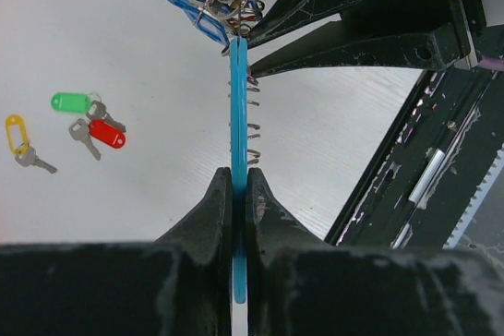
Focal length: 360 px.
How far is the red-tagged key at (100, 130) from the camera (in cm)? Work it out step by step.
Physical size ~ 4.7 cm
Edges: (88, 124), (124, 142)
Apparent size = sqrt((124 - 88)**2 + (142 - 124)**2) = 40 px
Distance = focal length * physical size / apparent size = 360 * 4.7 / 40 = 42.3 cm
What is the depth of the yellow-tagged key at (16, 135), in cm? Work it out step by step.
Physical size ~ 4.9 cm
Edges: (12, 115), (21, 154)
Apparent size = sqrt((21 - 12)**2 + (154 - 115)**2) = 40 px
Distance = focal length * physical size / apparent size = 360 * 4.9 / 40 = 44.1 cm
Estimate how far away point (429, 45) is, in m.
0.164
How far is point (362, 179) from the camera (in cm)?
43.3
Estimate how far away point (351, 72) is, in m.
0.424
